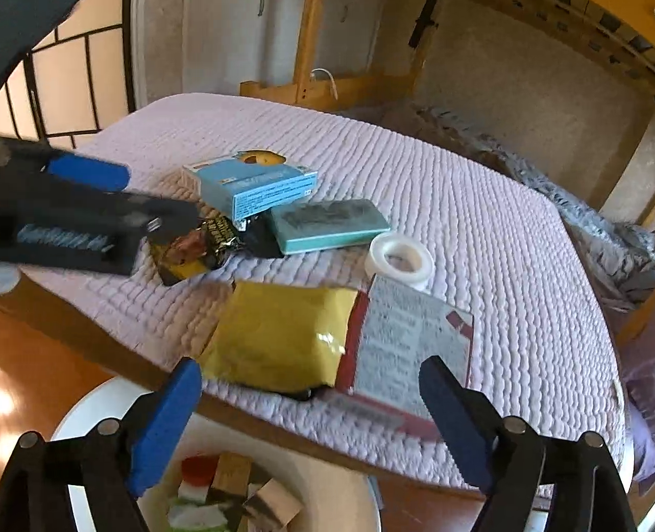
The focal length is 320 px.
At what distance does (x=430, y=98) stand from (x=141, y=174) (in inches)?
85.98

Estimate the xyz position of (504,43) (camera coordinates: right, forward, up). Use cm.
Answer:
(116.0, 139.9, 145.1)

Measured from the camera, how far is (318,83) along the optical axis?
1.231m

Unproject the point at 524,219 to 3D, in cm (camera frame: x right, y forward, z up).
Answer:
(23.3, 31.5, 5.7)

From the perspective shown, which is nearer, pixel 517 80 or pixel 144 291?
pixel 144 291

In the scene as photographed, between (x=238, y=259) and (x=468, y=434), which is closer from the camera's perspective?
(x=468, y=434)

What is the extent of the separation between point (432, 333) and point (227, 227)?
0.140 m

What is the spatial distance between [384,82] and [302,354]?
189.9 cm

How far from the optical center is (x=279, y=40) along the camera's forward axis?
4.271 ft

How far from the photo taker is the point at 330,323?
0.134 m

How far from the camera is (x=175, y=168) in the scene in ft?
0.838

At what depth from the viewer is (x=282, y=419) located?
0.134 meters

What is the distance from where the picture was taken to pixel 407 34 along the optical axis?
66.94 inches

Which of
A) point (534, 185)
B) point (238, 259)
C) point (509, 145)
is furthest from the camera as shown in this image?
point (509, 145)

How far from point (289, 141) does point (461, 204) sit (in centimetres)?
19.4

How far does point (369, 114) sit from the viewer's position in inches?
58.44

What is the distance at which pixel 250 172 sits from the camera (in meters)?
0.216

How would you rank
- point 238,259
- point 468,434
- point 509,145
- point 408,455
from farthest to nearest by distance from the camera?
1. point 509,145
2. point 238,259
3. point 408,455
4. point 468,434

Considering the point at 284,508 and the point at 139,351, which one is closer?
the point at 139,351

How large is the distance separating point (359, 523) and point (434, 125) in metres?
1.419

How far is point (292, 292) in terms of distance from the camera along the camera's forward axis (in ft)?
0.478

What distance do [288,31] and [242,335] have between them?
5.670ft

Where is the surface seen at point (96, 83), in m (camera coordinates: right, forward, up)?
(-0.924, 0.858, 0.766)
